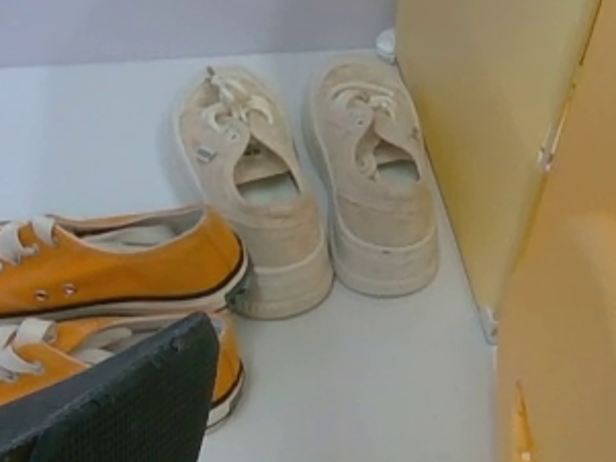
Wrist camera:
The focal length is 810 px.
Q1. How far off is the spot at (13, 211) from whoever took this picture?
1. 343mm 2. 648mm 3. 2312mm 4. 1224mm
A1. 2. 648mm

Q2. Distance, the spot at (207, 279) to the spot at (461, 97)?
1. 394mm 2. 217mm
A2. 2. 217mm

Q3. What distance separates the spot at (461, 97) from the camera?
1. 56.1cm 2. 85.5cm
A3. 1. 56.1cm

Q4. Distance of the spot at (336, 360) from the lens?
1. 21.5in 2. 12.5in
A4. 1. 21.5in

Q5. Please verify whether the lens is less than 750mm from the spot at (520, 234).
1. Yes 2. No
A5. 1. Yes

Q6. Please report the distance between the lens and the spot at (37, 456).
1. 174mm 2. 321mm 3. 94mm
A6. 3. 94mm

